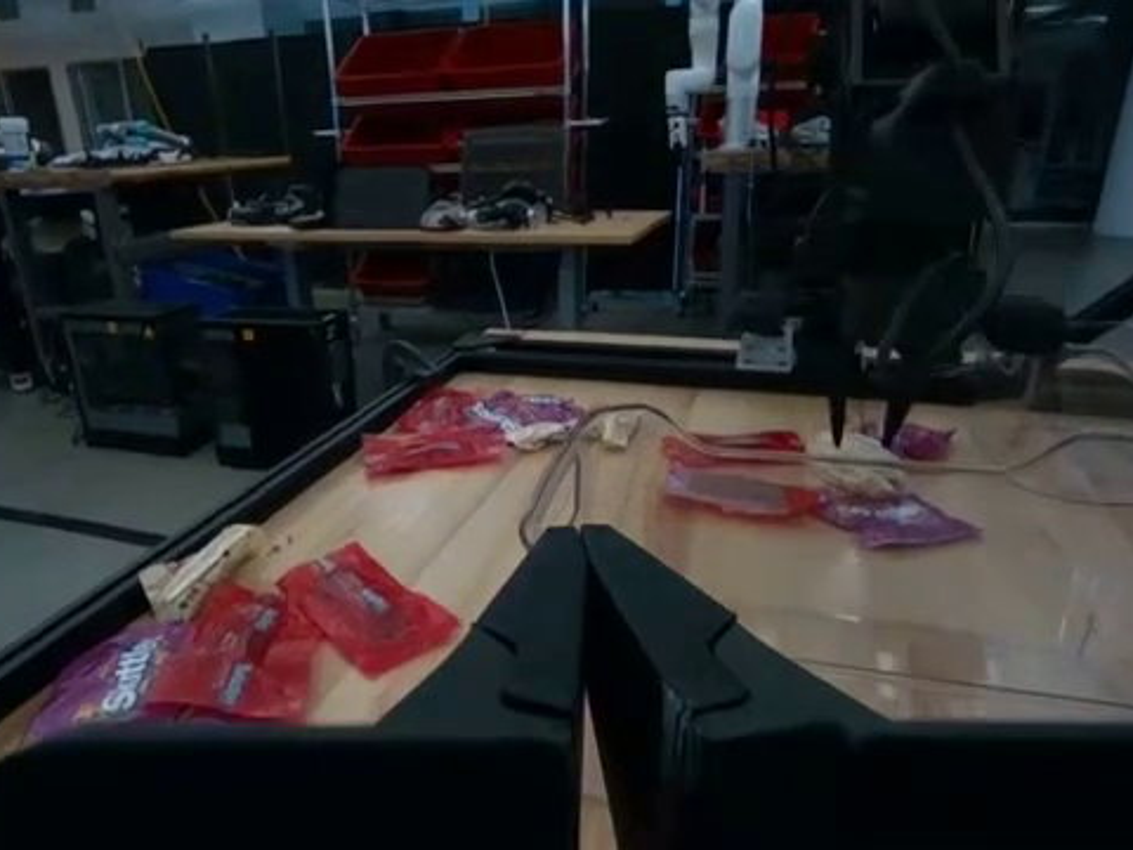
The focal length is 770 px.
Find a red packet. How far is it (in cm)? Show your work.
Location: (383, 624)
Endpoints: (331, 644), (394, 579)
Span in the image = sqrt((394 - 331)**2 + (644 - 579)**2) = 91 px
Real span ~ 5.0 cm
Depth = focal length * real span / span in the image = 770 * 5.0 / 91 = 42.3 cm
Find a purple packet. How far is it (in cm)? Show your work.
Location: (902, 520)
Endpoints: (822, 520), (961, 520)
Span in the image = 961 - 822 = 139 px
Real span ~ 8.5 cm
Depth = focal length * real span / span in the image = 770 * 8.5 / 139 = 47.1 cm
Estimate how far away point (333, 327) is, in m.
2.559
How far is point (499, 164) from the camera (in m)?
3.271
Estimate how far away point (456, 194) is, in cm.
324.0
